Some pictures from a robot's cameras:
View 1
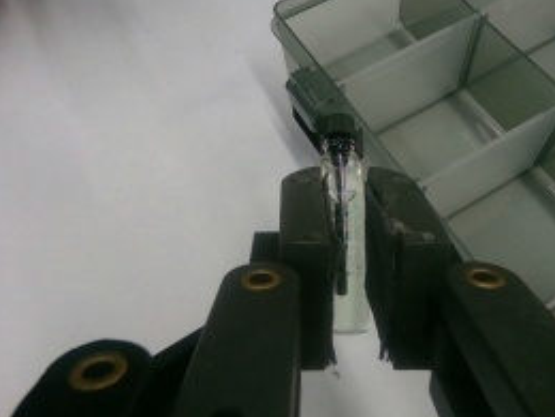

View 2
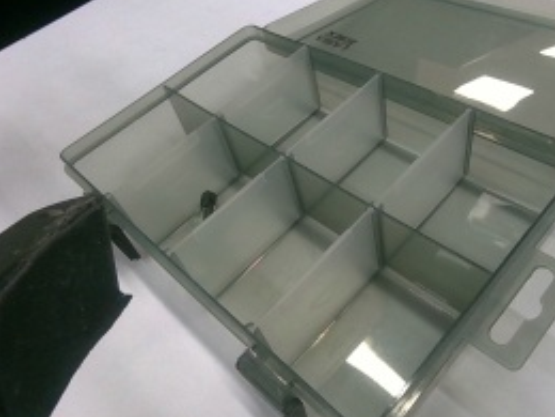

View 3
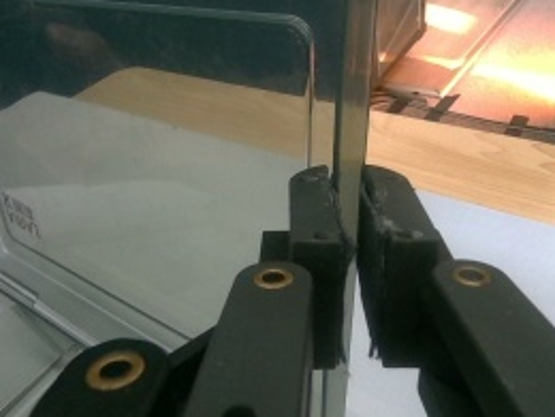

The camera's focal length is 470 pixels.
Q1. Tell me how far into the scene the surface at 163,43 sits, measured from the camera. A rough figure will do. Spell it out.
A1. fourteen centimetres

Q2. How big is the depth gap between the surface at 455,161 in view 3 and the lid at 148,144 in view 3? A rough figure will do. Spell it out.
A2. fourteen centimetres

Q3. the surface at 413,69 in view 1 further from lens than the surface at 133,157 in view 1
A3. nope

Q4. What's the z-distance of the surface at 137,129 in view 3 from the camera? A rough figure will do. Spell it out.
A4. seventeen centimetres

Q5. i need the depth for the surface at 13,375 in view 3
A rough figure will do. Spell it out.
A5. twenty-one centimetres

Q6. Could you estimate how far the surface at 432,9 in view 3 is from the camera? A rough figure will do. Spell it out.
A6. two hundred twenty-six centimetres

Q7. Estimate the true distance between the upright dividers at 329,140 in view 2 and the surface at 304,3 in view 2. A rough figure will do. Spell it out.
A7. twenty centimetres

